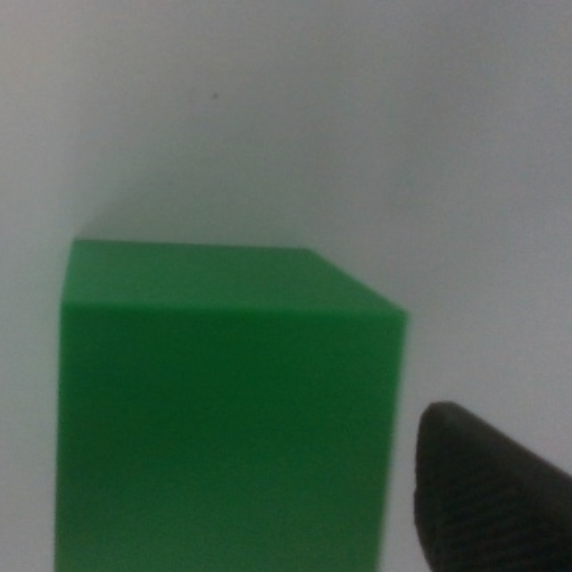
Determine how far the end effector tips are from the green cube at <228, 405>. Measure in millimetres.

Close to 19 millimeters.

